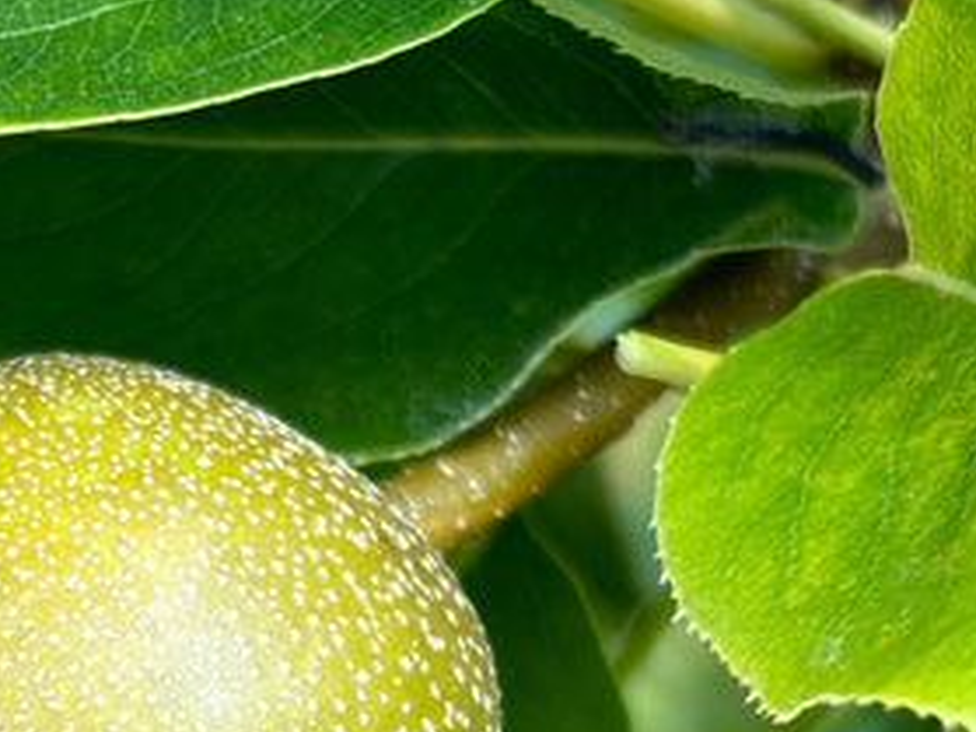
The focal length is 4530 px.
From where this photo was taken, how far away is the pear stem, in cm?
31.8 centimeters
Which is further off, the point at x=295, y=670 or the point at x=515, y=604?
the point at x=515, y=604
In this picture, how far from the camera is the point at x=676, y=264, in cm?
32.6 centimeters
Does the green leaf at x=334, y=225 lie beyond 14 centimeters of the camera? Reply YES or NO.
YES
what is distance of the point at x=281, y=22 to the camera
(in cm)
29.6 centimeters
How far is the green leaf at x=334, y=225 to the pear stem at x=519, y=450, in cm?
2.8 centimeters
